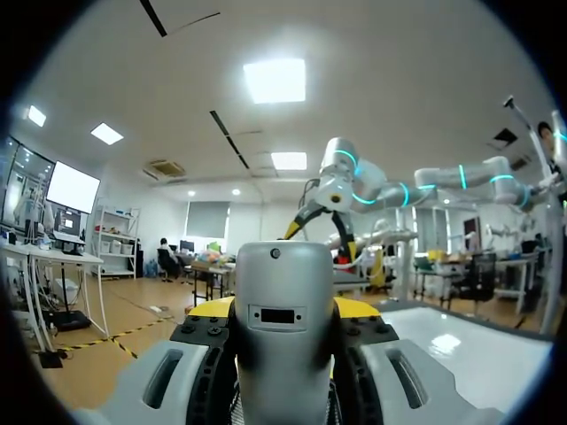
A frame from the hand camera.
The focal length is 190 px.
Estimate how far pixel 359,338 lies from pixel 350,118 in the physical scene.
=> 2.58 m or so.
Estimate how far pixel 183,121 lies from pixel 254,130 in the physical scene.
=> 1.06 m or so.
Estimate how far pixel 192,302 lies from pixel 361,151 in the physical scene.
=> 3.84 m or so.
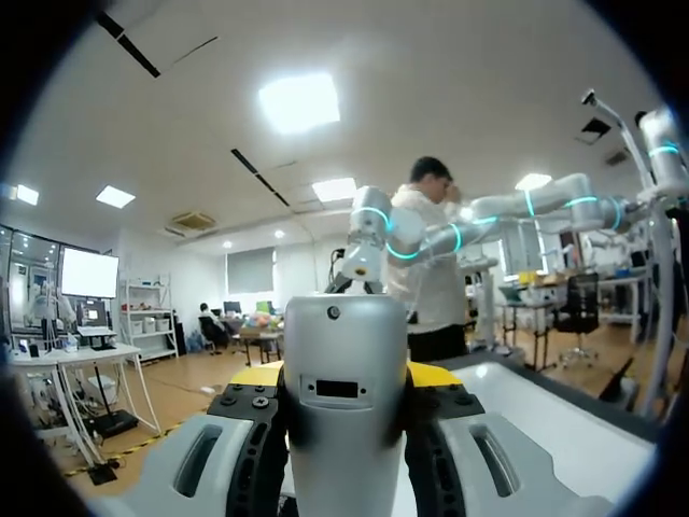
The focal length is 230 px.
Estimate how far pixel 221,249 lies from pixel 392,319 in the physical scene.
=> 5.71 m or so.
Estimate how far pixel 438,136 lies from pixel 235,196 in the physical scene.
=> 2.89 m or so.
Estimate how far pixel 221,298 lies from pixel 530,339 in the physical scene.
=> 6.48 m or so.
